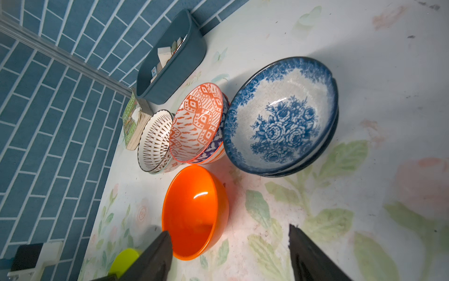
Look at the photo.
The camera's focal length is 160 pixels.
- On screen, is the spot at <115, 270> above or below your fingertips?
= below
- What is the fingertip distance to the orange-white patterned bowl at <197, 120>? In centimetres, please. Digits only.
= 22.2
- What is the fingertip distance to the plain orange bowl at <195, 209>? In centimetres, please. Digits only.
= 18.1
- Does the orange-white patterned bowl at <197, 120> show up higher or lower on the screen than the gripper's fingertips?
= higher
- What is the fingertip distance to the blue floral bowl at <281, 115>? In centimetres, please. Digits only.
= 15.4
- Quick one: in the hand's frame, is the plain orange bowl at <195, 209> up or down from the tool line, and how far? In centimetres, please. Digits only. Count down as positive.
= 11.7
